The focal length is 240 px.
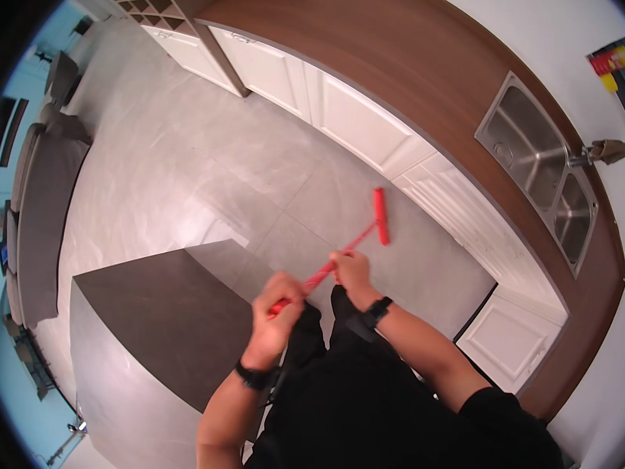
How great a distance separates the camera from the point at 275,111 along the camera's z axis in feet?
4.375

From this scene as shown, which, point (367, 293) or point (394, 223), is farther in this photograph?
point (394, 223)

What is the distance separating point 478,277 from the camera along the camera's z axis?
4.339 feet

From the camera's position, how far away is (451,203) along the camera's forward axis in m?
0.881

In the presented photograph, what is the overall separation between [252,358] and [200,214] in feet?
4.285

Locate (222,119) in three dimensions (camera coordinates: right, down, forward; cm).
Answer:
(-60.9, -76.1, 139.0)

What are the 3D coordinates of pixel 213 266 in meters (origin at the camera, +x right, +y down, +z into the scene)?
(-0.608, 0.189, 1.381)

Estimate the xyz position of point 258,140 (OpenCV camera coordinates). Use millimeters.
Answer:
(-343, -581, 1381)

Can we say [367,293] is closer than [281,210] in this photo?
Yes

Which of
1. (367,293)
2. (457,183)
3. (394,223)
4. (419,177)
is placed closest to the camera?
(367,293)

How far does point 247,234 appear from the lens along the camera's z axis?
4.739 ft

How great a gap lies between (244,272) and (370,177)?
932mm

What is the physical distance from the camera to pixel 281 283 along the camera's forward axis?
0.351 metres

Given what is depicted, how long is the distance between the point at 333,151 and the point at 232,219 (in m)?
0.729

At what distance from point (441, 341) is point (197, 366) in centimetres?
78.1

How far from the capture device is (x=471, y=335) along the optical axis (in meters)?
1.191

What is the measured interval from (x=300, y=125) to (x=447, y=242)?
1.137 meters

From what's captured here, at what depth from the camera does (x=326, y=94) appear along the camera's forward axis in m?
0.784

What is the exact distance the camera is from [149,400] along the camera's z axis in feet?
1.591

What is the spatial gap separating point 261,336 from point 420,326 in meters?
0.286

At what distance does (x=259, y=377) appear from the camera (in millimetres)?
316

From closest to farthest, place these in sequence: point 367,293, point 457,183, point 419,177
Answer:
point 367,293 → point 457,183 → point 419,177
